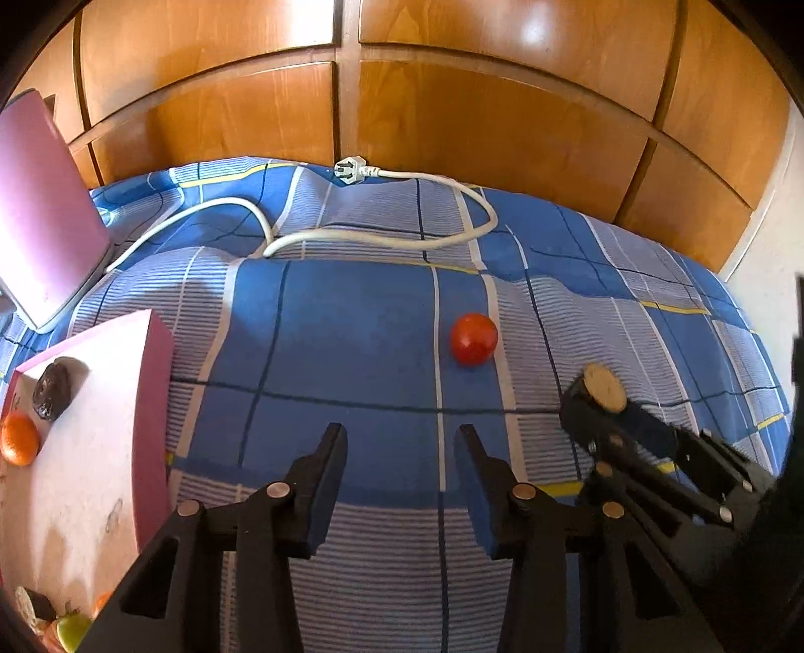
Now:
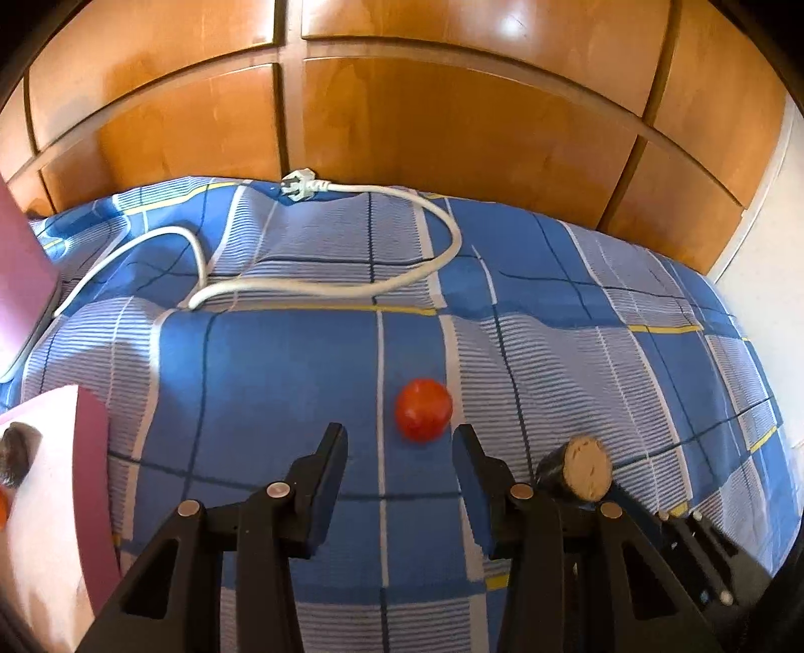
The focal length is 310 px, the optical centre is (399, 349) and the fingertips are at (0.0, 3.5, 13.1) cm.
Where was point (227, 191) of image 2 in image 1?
[286, 170]
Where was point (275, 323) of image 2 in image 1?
[342, 270]
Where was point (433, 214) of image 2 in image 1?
[471, 198]
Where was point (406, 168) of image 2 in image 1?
[446, 160]
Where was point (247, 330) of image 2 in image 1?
[318, 275]
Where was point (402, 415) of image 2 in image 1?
[457, 342]
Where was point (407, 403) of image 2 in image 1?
[461, 332]
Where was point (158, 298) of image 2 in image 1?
[228, 249]
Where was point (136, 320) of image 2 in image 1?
[211, 262]
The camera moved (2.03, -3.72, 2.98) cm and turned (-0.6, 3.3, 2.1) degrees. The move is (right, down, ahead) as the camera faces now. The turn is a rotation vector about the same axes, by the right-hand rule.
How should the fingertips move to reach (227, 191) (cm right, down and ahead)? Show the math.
Same point in image 1: (286, 170)
Lens distortion: too large to triangulate
Depth ≈ 22.6 cm
Right of the camera ≈ -15.9 cm
Down from the camera ≈ -14.7 cm
Offset = (right, down, depth) - fingertips = (-15.9, -14.7, 22.6) - (0.0, 3.5, 13.1) = (-15.9, -18.2, 9.5) cm
Would the fingertips close on that exact spot? no
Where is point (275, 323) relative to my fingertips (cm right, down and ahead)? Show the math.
Same point in image 1: (342, 270)
Lens distortion: small
With the camera's turn undone = (342, 270) rotated by (0.6, -3.3, -2.1) degrees = (320, 268)
Disparity in y = 268 - 323 = -55 px
Pixels from centre = 268 - 349 = -81 px
Depth = (focal length · move down - pixels from centre · move ahead) / disparity = (310 · (-3.72) - (-81) · 2.98) / (-55) = (-1153.2 - (-241.38)) / (-55) = -911.82 / (-55) = 16.6 cm
Right of the camera ≈ -7.0 cm
Down from the camera ≈ -1.5 cm
Offset = (right, down, depth) - fingertips = (-7.0, -1.5, 16.6) - (0.0, 3.5, 13.1) = (-7.0, -5.0, 3.5) cm
Would the fingertips close on that exact spot? no
